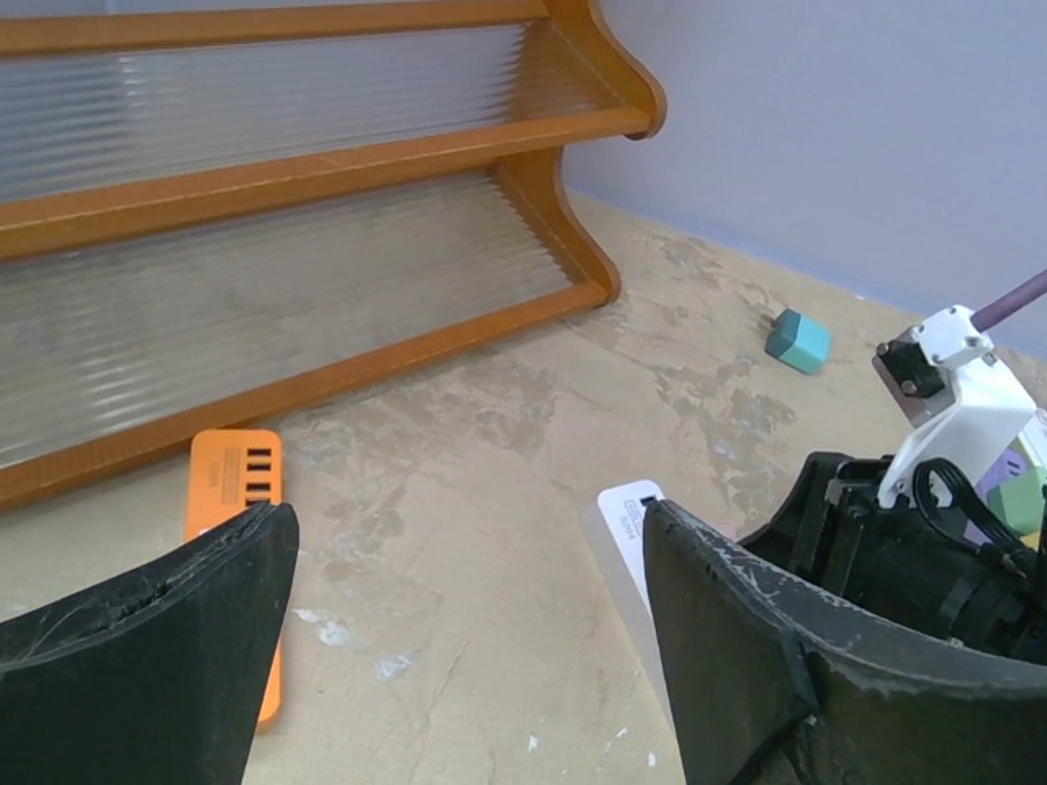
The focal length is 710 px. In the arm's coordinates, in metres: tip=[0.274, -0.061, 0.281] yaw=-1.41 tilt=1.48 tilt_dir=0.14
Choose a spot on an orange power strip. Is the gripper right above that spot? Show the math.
Orange power strip: at (236, 457)
Where the gripper would land: (339, 752)
Error right in the image ~ -0.080 m
Error up in the image ~ 0.140 m
Image right, in the arm's axes = (cos(yaw), sin(yaw)) = (cos(-1.41), sin(-1.41)) = (0.160, -0.987)
Image up, in the arm's axes = (-sin(yaw), cos(yaw)) = (0.987, 0.160)
Move = error right * image right + error up * image up = -0.080 * (0.160, -0.987) + 0.140 * (0.987, 0.160) = (0.125, 0.101) m
Goal = tip + move = (0.274, -0.061) + (0.125, 0.101) = (0.399, 0.040) m
Distance to move = sqrt(0.125**2 + 0.101**2) = 0.161 m
Lined up (within 0.02 m)? 0.161 >= 0.02, so no
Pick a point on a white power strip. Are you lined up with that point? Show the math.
White power strip: at (612, 522)
Where the gripper would land: (339, 752)
Error right in the image ~ 0.146 m
Error up in the image ~ 0.132 m
Image right, in the arm's axes = (cos(yaw), sin(yaw)) = (cos(-1.41), sin(-1.41)) = (0.160, -0.987)
Image up, in the arm's axes = (-sin(yaw), cos(yaw)) = (0.987, 0.160)
Move = error right * image right + error up * image up = 0.146 * (0.160, -0.987) + 0.132 * (0.987, 0.160) = (0.154, -0.123) m
Goal = tip + move = (0.274, -0.061) + (0.154, -0.123) = (0.428, -0.184) m
Distance to move = sqrt(0.154**2 + (-0.123)**2) = 0.197 m
Lined up (within 0.02 m)? 0.197 >= 0.02, so no
